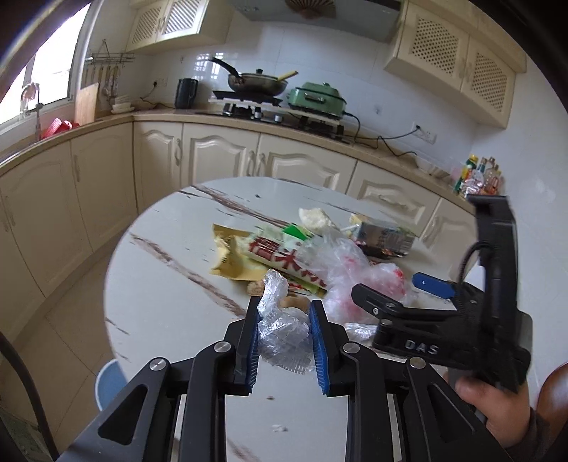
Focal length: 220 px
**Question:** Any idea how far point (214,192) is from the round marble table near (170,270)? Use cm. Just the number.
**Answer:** 23.0

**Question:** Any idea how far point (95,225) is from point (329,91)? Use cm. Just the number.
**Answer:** 140.9

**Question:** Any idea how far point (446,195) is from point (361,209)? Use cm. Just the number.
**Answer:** 59.4

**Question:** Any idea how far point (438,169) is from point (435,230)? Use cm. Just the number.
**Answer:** 42.7

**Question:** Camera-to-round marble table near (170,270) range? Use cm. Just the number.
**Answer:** 25.2

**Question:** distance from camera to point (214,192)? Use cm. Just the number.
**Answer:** 43.5

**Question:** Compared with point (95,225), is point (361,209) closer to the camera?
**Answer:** yes

